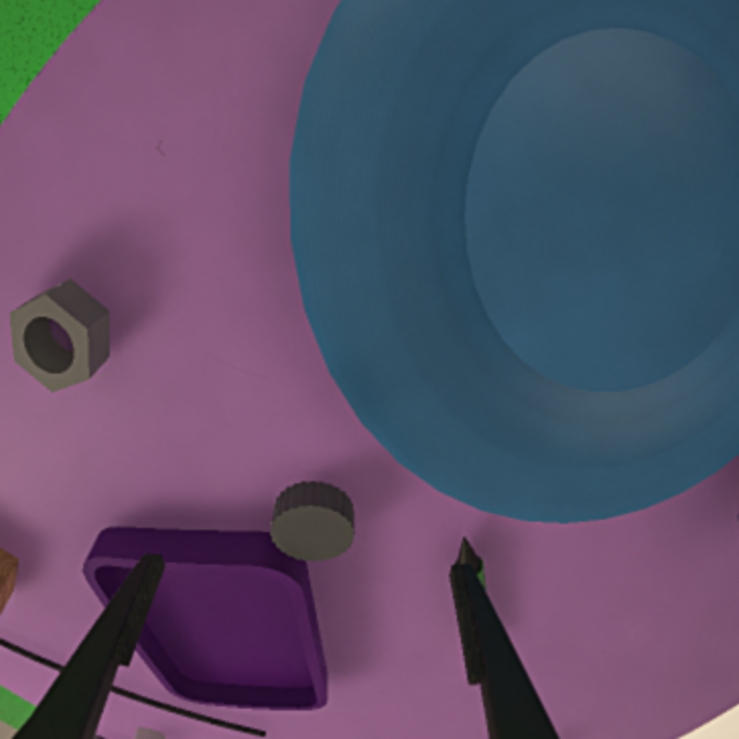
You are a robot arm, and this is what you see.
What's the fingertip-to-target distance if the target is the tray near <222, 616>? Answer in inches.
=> 4.2 inches.
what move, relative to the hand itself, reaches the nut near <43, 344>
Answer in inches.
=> 3.1 inches to the left, then 1.7 inches up, then 1.4 inches forward.
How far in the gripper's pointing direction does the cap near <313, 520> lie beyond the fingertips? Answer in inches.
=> 1.3 inches.
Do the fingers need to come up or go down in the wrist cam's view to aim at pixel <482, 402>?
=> Up.
